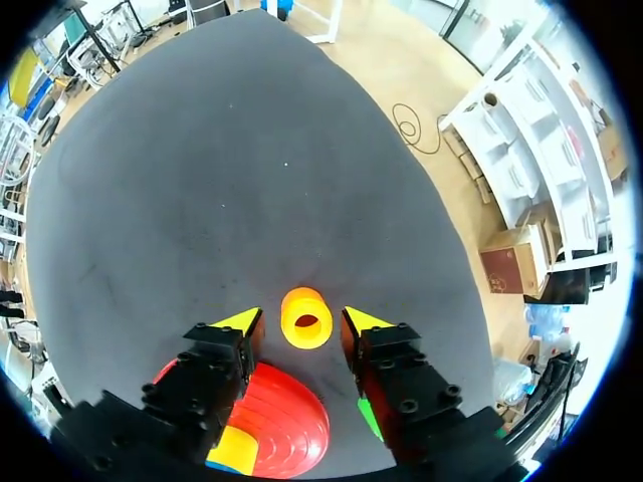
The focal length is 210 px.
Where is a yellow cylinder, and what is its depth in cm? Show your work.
Position in the image: (306, 320)
Edges: (281, 318), (331, 318)
Size in the image = 331 - 281 = 50 px
Actual size ≈ 2.9 cm
Distance from the camera = focal length × actual size / size in the image = 210 × 2.9 / 50 = 12.2 cm
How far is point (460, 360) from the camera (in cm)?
14.8
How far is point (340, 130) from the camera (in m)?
0.173
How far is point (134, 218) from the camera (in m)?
0.151
